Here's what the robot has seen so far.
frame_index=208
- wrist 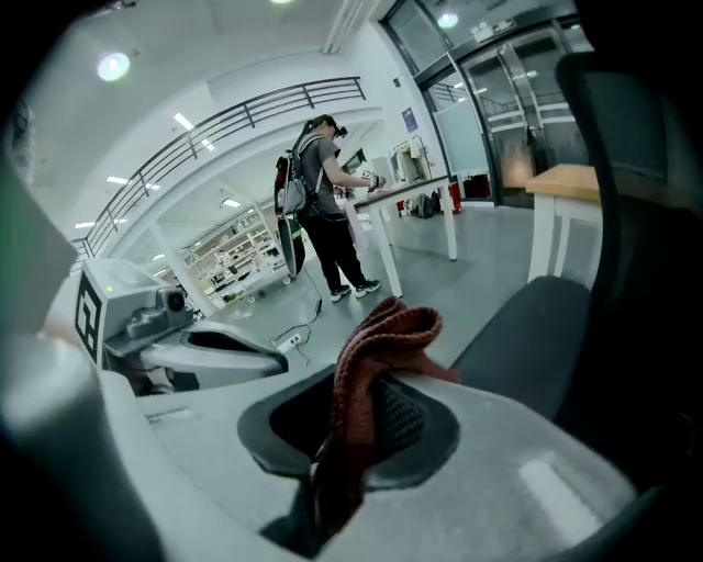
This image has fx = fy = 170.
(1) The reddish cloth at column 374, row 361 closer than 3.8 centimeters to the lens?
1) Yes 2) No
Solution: 2
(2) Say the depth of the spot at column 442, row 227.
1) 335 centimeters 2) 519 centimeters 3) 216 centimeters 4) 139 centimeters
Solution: 3
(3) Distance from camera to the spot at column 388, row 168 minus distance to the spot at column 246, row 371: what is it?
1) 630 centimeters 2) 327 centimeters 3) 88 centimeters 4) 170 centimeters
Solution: 2
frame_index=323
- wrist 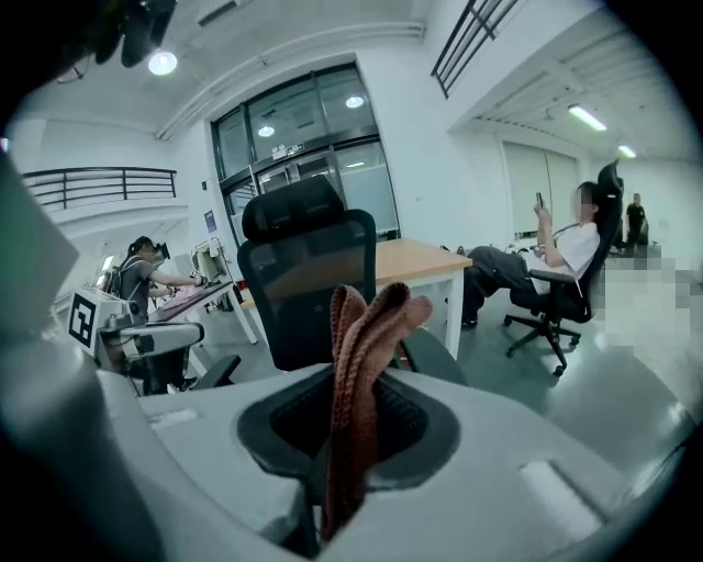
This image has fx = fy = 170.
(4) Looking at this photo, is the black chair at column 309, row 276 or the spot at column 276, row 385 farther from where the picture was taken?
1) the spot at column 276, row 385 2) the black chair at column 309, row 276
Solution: 2
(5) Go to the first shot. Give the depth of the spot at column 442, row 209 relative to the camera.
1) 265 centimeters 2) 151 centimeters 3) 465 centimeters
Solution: 1
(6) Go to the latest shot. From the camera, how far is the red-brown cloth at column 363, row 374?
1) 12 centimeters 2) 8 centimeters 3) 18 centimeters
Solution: 2
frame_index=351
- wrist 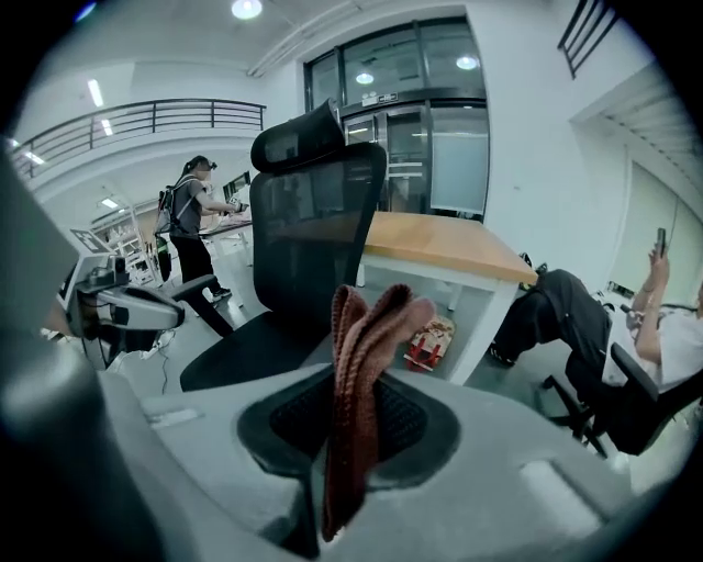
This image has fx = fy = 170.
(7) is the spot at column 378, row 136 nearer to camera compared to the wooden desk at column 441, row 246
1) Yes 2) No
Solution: 2
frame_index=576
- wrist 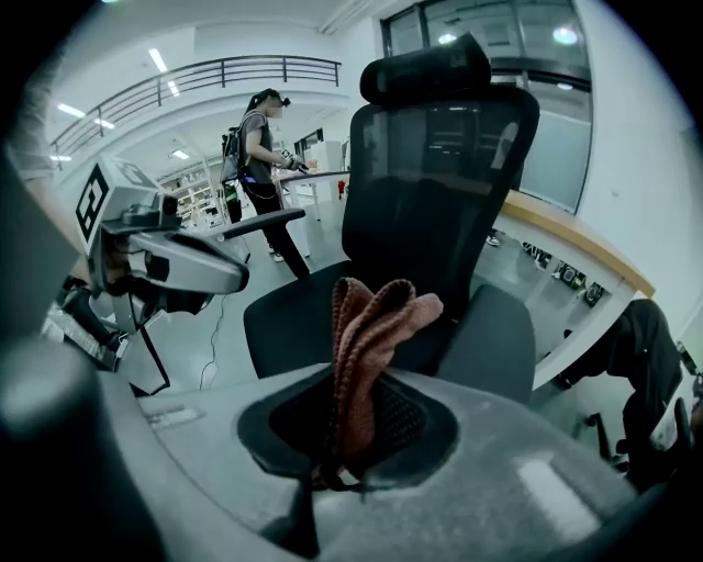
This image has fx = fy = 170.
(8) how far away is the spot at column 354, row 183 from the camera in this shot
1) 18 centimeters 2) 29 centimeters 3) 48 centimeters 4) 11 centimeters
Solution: 3
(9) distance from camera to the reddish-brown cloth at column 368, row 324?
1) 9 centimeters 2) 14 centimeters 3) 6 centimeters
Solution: 1
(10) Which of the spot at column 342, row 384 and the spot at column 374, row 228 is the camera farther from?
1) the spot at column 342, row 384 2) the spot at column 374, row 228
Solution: 2
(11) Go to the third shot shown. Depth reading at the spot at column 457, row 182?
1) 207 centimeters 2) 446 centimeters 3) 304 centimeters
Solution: 1
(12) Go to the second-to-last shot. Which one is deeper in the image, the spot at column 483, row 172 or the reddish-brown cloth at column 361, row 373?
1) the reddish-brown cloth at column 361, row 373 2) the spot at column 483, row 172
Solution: 2
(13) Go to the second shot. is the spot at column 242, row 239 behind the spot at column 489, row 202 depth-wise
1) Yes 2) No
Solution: 1
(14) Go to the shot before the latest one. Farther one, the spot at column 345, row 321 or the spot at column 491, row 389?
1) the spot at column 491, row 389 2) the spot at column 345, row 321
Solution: 1
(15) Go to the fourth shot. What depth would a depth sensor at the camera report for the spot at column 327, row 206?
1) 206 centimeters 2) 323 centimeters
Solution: 2
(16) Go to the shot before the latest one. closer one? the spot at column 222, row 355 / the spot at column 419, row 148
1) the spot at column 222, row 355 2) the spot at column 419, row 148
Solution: 1
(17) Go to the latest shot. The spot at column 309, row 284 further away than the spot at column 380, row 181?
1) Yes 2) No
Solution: 1
